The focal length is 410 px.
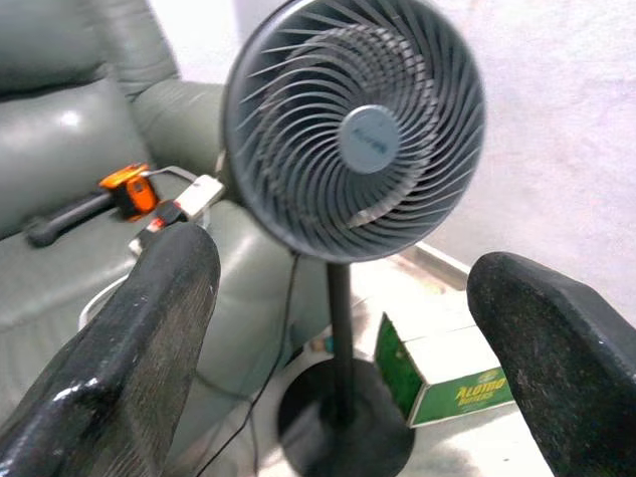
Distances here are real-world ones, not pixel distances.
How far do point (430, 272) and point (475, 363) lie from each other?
0.404 metres

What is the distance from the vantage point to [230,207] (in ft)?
2.384

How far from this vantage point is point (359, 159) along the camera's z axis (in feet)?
1.196

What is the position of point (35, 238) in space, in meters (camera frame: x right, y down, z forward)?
(-0.529, 0.000, 0.766)

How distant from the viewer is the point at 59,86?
0.874 meters

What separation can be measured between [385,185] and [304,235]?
0.090 m

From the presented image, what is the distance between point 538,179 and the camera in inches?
32.66

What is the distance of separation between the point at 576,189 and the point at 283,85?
687mm

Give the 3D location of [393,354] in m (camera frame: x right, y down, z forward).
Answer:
(0.155, 0.241, 0.844)

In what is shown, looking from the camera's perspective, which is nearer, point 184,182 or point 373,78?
point 373,78

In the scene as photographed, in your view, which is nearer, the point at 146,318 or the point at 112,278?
the point at 146,318

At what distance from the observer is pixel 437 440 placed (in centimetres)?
83.3

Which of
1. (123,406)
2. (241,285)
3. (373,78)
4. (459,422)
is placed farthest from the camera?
(459,422)

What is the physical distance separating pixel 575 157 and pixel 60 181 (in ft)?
3.359

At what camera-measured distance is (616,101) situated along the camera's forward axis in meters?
0.672

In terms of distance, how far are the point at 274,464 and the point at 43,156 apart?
2.575 feet

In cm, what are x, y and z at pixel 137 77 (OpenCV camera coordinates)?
(-42.3, -37.6, 95.5)

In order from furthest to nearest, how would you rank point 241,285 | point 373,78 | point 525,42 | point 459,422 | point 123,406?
point 459,422, point 525,42, point 241,285, point 373,78, point 123,406

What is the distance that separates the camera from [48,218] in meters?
0.792

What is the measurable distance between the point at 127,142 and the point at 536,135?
0.864 metres

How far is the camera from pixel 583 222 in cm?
80.0

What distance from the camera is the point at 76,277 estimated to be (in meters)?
0.684

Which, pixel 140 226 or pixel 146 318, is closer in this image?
pixel 146 318
